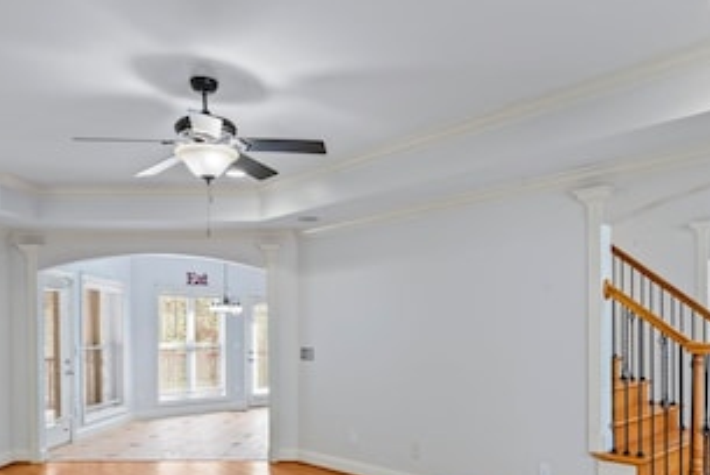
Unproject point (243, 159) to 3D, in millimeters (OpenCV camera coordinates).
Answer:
(-598, -400, 3616)

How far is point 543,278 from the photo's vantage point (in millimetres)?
4478

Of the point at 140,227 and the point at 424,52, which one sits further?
the point at 140,227

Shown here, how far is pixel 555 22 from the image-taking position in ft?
9.52

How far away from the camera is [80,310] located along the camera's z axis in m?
8.52

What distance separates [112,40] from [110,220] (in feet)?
10.9

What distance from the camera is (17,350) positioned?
655 centimetres

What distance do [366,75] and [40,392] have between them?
509 cm

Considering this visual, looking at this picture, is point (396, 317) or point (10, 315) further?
point (10, 315)

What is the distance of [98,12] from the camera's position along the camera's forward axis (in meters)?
2.91

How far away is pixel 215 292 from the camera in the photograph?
10.9 metres

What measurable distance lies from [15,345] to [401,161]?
14.8 feet

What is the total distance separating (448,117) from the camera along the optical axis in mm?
4111

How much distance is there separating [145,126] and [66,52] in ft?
3.50

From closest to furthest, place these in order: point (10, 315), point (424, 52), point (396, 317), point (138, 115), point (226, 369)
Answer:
1. point (424, 52)
2. point (138, 115)
3. point (396, 317)
4. point (10, 315)
5. point (226, 369)

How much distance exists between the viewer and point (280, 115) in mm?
4097

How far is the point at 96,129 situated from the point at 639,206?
3.56 metres

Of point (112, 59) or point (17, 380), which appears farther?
point (17, 380)

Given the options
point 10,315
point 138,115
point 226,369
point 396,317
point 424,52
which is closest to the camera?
point 424,52

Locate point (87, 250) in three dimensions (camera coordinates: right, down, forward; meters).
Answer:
(-2.76, 0.18, 6.83)

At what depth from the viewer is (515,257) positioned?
15.3 feet

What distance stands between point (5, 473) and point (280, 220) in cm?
358

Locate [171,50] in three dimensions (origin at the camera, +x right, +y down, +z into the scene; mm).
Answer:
(-860, -860, 3249)
